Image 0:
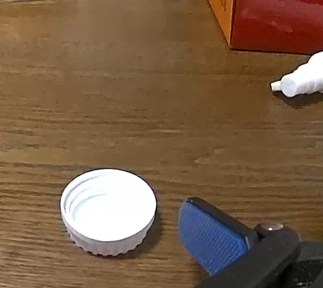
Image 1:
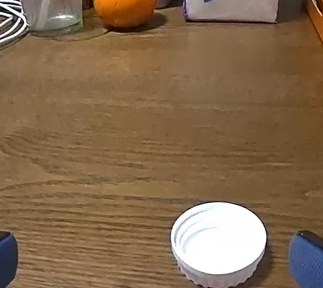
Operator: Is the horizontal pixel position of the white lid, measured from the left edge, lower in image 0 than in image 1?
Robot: yes
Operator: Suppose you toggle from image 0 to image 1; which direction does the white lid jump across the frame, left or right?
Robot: right
